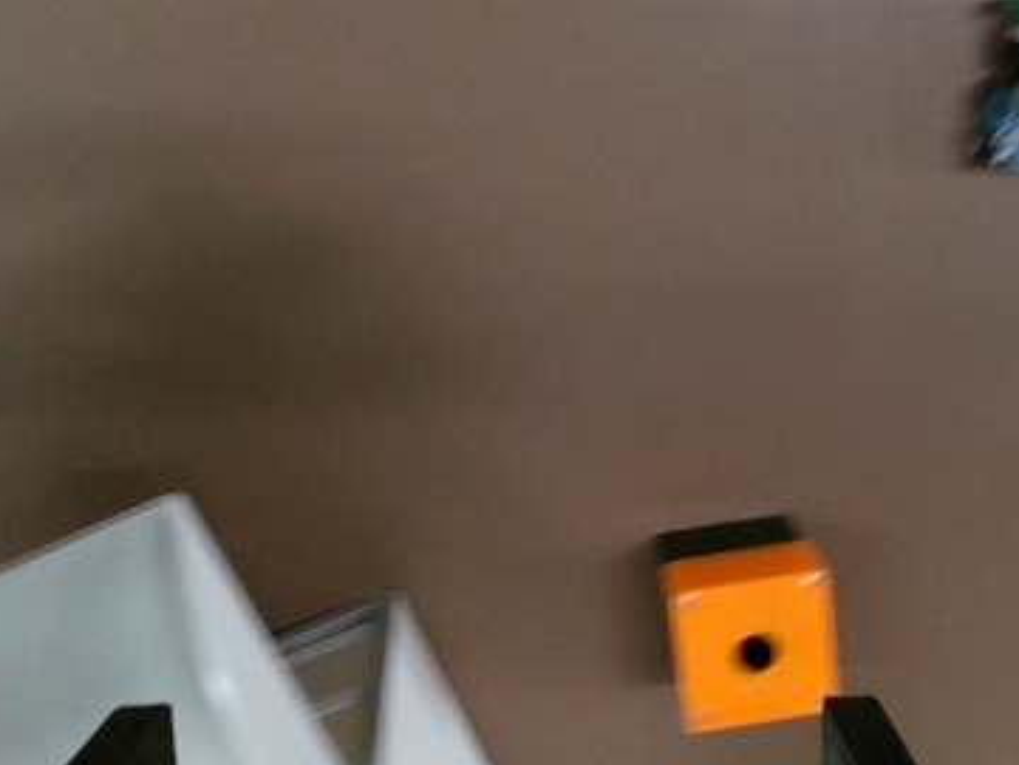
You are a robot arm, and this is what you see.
Give me the depth of the orange box at (745,585).
=> 51.4 cm
Looking at the picture, what's the actual width of the orange box at (745,585)?
=> 7.9 cm
